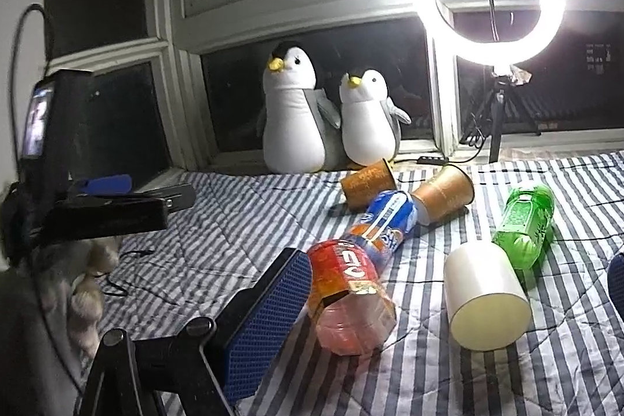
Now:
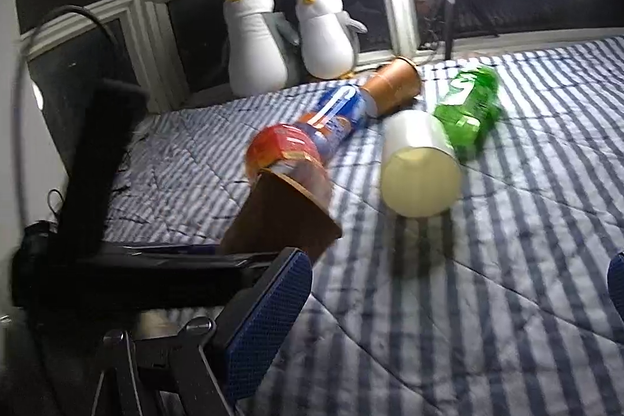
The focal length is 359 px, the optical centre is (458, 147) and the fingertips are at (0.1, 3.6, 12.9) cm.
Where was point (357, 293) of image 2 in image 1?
out of view
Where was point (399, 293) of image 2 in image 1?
out of view
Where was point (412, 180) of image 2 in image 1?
[484, 320]
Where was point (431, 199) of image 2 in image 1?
[499, 336]
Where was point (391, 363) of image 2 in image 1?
out of view
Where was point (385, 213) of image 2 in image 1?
[449, 342]
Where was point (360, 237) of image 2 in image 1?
[424, 366]
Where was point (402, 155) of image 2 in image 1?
[479, 298]
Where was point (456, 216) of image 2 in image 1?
[521, 349]
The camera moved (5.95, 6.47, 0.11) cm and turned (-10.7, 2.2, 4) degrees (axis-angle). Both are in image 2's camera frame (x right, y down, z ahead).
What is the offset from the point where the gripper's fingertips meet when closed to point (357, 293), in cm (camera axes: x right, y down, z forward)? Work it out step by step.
Same point in image 1: out of view, so can't triangulate
Depth by eye ≈ 25.5 cm
Right of the camera ≈ -7.9 cm
Down from the camera ≈ 11.4 cm
From the fingertips = (right, down, depth) − fingertips = (-7.9, 11.4, 25.5) − (0.1, 3.6, 12.9) = (-8.0, 7.8, 12.6) cm
Between the fingers? no
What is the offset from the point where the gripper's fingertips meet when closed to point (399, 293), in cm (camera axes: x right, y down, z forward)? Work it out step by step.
Same point in image 1: out of view, so can't triangulate
Depth by eye ≈ 25.3 cm
Right of the camera ≈ -4.5 cm
Down from the camera ≈ 11.0 cm
From the fingertips = (right, down, depth) − fingertips = (-4.5, 11.0, 25.3) − (0.1, 3.6, 12.9) = (-4.6, 7.4, 12.4) cm
Between the fingers? no
